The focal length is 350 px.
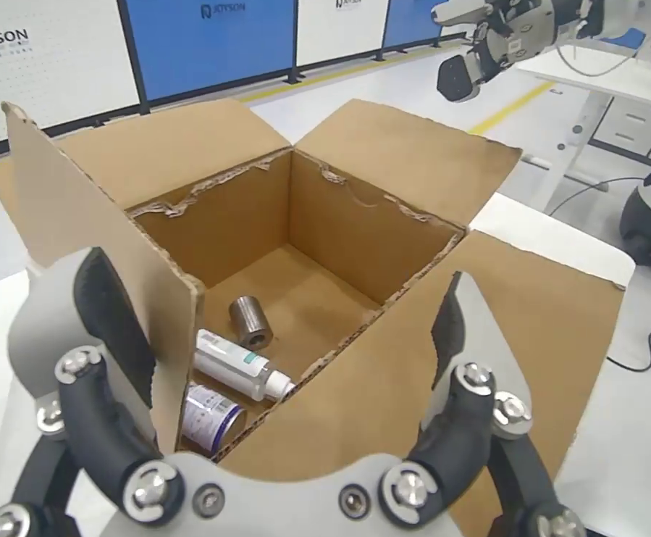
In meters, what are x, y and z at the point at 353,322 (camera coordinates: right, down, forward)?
(0.033, 0.066, 0.432)

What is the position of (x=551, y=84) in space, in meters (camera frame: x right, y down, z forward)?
(2.375, -1.938, 3.727)

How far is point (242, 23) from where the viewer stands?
8.053ft

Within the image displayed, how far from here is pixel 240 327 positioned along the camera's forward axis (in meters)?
0.38

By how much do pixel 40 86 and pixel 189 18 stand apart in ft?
3.48

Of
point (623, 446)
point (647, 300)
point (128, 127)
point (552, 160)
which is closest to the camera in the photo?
point (128, 127)

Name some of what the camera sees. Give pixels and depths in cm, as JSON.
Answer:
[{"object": "cylinder", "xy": [253, 322], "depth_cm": 37.8}, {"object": "box", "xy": [405, 166], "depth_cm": 39.5}]

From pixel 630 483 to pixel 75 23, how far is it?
298.7cm

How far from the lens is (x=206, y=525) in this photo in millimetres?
57

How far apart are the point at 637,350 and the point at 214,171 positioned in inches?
58.14

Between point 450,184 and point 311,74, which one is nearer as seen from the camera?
point 450,184

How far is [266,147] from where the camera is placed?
16.18 inches

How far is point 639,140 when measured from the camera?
2347 mm

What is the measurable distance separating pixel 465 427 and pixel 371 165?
356 mm

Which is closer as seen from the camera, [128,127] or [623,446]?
[128,127]

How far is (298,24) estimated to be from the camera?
285.9 cm

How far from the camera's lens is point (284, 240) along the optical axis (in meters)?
0.52

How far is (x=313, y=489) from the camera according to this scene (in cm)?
6.2
